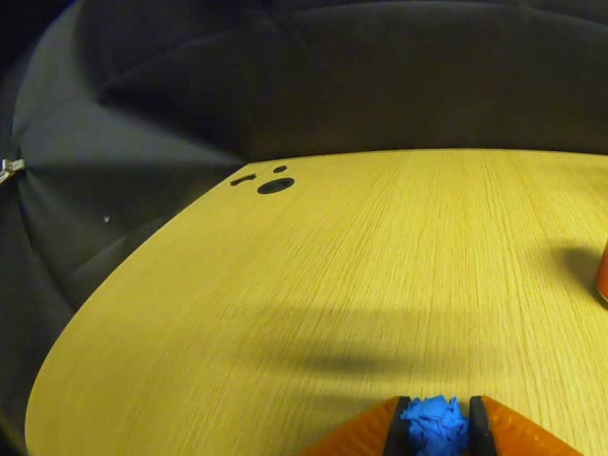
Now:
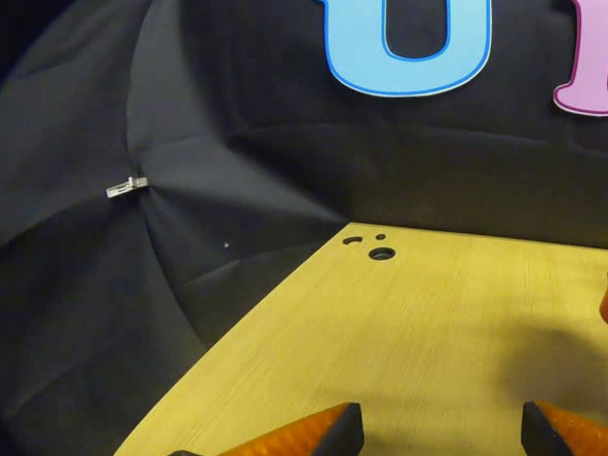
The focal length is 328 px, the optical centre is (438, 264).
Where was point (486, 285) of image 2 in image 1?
[427, 205]
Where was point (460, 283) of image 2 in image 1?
[385, 208]
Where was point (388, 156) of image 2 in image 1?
[274, 59]
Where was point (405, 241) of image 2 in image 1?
[310, 169]
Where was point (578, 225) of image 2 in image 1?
[552, 122]
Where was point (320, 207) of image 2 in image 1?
[209, 151]
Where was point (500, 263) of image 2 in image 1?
[447, 178]
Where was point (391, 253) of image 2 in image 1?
[289, 183]
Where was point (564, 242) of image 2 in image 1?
[535, 149]
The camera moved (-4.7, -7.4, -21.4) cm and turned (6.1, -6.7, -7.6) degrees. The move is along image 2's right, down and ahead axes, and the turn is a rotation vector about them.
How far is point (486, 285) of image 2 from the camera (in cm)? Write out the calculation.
Same point in image 1: (427, 205)
Lens distortion: too large to triangulate
Depth ≈ 56.3 cm
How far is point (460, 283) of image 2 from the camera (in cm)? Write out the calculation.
Same point in image 1: (385, 208)
Lens distortion: too large to triangulate
Depth ≈ 56.5 cm
